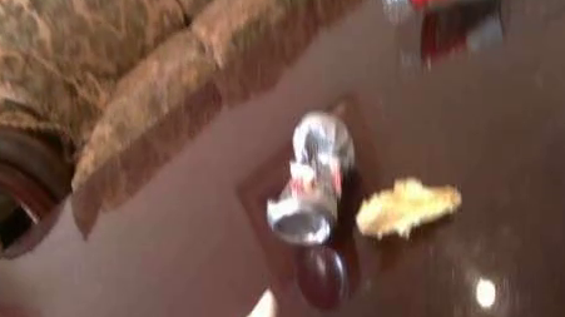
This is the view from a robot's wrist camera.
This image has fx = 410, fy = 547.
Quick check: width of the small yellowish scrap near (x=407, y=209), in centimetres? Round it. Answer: 4
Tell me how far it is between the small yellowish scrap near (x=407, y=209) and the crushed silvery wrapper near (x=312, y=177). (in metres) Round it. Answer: 0.08
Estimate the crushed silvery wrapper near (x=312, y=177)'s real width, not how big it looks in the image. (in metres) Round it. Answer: 0.05
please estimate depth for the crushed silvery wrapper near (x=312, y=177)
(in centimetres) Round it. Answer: 34
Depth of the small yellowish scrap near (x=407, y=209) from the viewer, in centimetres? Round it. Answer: 30
